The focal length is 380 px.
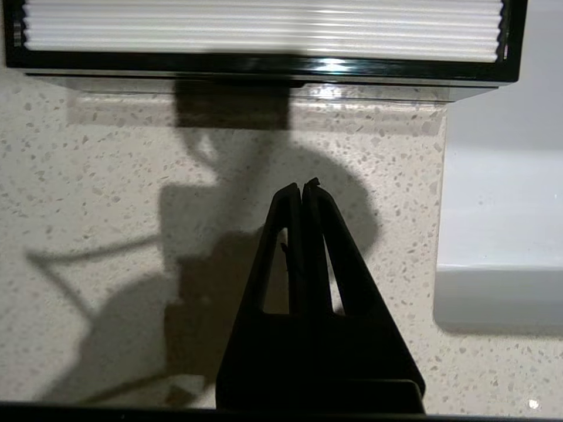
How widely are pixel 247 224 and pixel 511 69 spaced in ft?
0.52

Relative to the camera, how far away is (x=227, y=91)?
0.708 ft

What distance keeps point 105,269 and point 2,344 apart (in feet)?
0.30

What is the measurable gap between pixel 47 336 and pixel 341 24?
26.0 cm

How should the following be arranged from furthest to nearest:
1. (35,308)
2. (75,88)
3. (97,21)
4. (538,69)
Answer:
(538,69), (35,308), (75,88), (97,21)

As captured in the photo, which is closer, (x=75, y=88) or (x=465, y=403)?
(x=75, y=88)

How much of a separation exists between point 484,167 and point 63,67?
350 mm

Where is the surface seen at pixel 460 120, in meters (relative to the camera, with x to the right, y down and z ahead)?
(0.165, -0.084, 0.358)

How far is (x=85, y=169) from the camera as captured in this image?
235mm

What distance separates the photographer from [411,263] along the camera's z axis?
24.4 cm

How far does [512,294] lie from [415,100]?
0.19m

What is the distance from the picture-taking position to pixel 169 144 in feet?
0.77

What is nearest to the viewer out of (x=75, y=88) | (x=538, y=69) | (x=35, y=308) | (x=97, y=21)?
(x=97, y=21)

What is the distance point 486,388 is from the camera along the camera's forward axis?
0.823 ft

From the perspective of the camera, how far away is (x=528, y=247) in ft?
1.21

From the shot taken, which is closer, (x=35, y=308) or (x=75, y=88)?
(x=75, y=88)

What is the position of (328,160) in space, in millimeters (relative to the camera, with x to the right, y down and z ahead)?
(28, -31, 238)

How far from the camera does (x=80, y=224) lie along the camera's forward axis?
0.24 meters

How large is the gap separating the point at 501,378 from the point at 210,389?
19.1 centimetres

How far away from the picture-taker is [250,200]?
0.786 feet

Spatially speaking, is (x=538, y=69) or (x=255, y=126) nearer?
(x=255, y=126)

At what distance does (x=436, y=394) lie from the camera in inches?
9.87

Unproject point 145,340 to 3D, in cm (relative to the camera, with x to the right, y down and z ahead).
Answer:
(-9.1, 8.6, 25.0)
